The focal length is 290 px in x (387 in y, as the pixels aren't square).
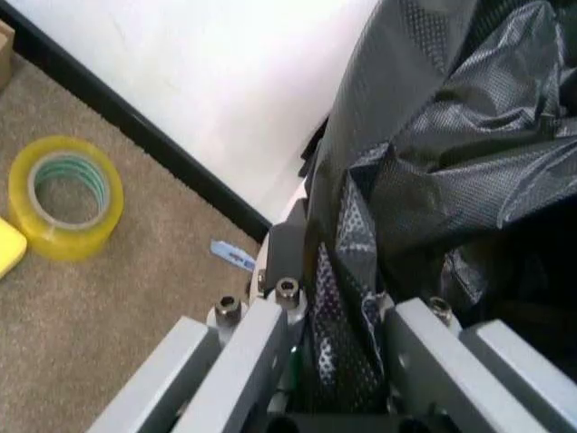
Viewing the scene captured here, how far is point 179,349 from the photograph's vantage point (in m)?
0.074

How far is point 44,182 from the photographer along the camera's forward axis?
0.384 m

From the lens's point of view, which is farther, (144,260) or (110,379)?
(144,260)

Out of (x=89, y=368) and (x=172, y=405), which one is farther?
(x=89, y=368)

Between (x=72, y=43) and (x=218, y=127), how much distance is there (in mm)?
215

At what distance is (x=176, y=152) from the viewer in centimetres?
48.8

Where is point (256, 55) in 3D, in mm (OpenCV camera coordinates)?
(-42, -157, 383)

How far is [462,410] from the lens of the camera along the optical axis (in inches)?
2.47

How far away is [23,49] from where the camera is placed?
41.3 cm

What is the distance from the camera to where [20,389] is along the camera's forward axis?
0.312 m

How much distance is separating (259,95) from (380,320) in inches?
14.46

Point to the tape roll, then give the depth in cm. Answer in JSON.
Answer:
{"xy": [63, 197], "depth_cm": 39.7}

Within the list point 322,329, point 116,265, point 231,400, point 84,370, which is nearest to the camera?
point 231,400

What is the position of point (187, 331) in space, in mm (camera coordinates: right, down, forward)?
(-27, 23, 78)

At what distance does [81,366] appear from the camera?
13.90 inches

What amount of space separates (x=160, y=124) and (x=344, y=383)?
18.37 inches

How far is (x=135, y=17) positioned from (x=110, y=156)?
16.9 centimetres

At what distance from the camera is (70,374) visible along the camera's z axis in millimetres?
344
